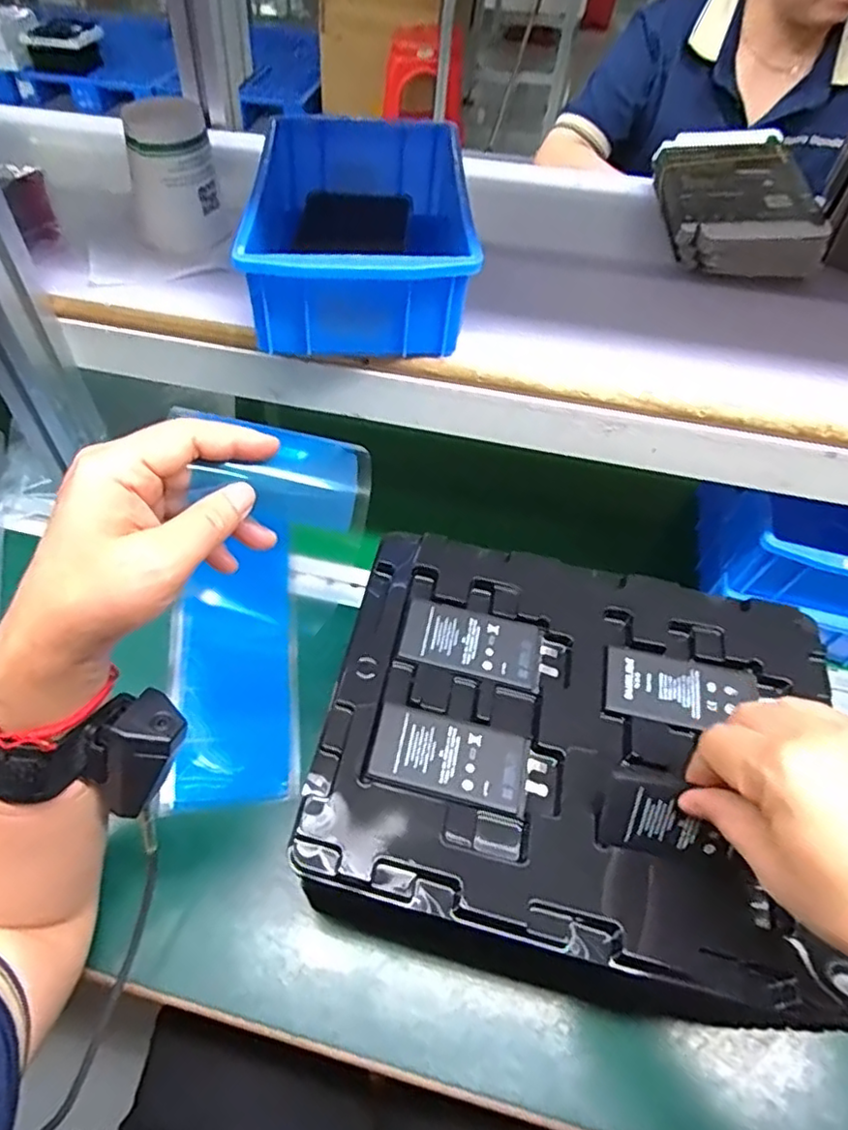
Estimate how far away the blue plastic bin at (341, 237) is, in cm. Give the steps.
Edge pixels: (231, 252), (483, 252)
Real size ≈ 16.5 cm
Apparent size = 483 − 231 = 252 px
Focal length ≈ 630 px
Distance = focal length × real size ÷ apparent size = 630 × 16.5 ÷ 252 = 41.2 cm
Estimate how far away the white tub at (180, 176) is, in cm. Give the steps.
Edge pixels: (155, 97), (189, 256)
Real size ≈ 11.5 cm
Apparent size = √((189 − 155)² + (256 − 97)²) = 163 px
Distance = focal length × real size ÷ apparent size = 630 × 11.5 ÷ 163 = 44.4 cm
